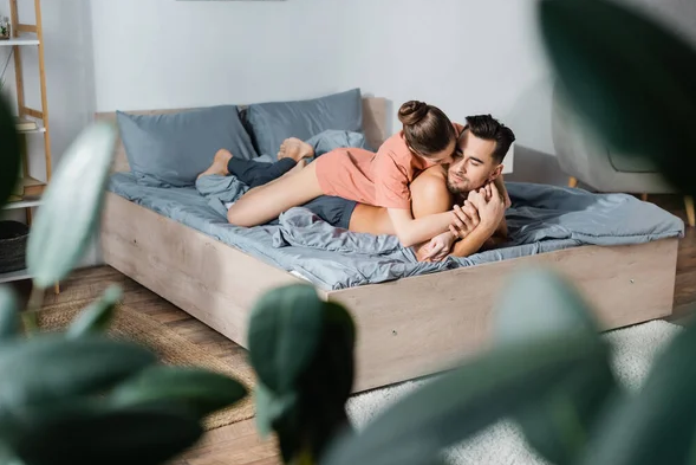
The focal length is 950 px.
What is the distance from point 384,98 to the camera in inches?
211

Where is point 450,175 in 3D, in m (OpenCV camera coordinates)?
(0.37, -0.20, 3.40)

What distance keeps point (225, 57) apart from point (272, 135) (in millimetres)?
543

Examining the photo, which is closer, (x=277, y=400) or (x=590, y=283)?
(x=277, y=400)

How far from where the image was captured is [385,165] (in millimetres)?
3424

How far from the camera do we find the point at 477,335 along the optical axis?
10.9 ft

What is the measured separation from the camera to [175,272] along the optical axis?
3.89 m

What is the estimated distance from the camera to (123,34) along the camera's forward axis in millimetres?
4496

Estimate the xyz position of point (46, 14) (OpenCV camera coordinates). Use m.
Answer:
(-1.35, -0.98, 4.26)

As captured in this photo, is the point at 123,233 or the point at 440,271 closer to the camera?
the point at 440,271

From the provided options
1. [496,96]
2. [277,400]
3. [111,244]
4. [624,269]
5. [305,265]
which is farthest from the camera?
[496,96]

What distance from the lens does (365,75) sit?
531 centimetres

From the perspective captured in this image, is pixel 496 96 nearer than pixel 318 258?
No

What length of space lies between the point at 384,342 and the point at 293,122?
6.09ft

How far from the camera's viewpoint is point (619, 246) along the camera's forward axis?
3.66 metres

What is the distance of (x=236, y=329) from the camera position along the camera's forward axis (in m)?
3.50

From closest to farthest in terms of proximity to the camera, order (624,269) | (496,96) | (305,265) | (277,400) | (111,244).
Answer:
1. (277,400)
2. (305,265)
3. (624,269)
4. (111,244)
5. (496,96)

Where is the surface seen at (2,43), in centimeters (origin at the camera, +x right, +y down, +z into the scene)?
(-140, -77, 386)

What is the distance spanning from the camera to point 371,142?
5.30 meters

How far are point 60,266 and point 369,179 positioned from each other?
11.1ft

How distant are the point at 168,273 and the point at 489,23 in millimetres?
2367

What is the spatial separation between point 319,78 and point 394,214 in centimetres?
197

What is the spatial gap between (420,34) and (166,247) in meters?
2.16
